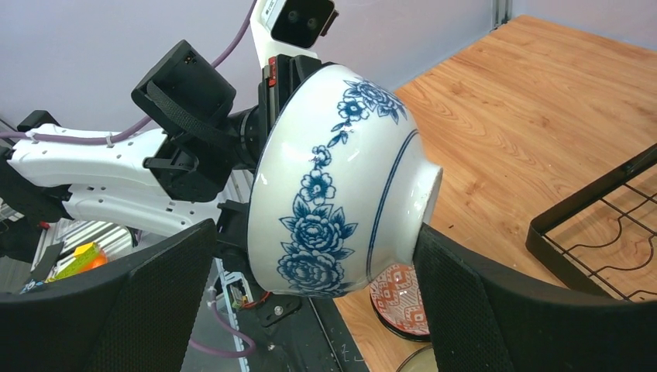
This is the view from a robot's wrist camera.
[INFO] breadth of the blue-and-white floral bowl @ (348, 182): 3 inches
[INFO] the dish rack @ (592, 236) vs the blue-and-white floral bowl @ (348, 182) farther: the dish rack
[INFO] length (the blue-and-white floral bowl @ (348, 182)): 4 inches
